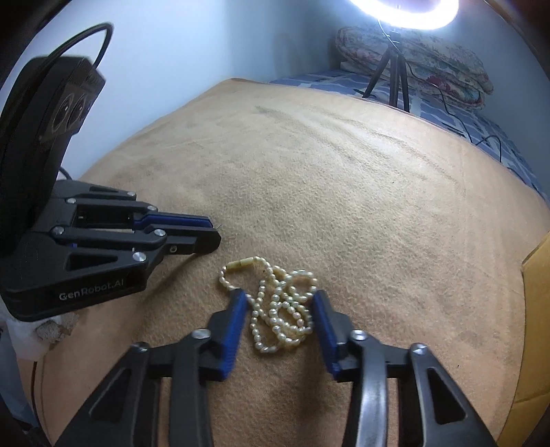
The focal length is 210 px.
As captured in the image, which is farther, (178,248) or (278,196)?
(278,196)

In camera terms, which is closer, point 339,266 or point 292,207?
point 339,266

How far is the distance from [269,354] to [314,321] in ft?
0.103

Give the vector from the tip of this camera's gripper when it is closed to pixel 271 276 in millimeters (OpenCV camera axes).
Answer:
(-4, -13, 0)

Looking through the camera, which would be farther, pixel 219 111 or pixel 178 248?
pixel 219 111

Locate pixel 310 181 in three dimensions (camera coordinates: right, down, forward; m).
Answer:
(0.032, -0.053, 0.187)

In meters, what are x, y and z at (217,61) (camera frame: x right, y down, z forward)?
(-0.151, -0.459, 0.388)

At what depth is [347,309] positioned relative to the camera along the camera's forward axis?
11.6 cm

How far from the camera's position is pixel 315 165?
0.661 feet

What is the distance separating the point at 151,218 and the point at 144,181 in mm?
134

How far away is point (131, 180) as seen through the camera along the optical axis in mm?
220

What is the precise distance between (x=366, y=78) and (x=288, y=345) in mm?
956

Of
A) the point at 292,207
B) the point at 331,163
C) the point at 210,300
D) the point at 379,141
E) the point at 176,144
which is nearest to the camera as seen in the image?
the point at 210,300

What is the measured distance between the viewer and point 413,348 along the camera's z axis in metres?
0.063

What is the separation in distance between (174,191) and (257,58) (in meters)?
0.578

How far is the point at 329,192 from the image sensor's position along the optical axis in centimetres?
17.7

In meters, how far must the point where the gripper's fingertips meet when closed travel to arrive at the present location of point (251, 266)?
0.027

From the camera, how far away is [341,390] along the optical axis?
3.46 inches

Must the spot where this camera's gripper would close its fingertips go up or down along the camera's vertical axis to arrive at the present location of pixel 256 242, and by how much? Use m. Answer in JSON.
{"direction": "up", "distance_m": 0.035}

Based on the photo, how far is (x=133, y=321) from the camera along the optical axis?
117 mm

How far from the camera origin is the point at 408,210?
0.522ft

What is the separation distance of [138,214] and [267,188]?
0.110 metres

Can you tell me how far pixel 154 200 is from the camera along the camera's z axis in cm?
18.8

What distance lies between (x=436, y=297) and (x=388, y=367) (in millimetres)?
85

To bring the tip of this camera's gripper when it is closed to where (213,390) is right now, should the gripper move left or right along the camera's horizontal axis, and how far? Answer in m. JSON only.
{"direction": "left", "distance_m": 0.036}

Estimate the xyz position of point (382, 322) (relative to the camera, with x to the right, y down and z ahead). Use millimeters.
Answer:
(63, 49, 108)

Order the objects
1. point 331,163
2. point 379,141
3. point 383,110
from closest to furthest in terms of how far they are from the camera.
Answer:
point 331,163 < point 379,141 < point 383,110
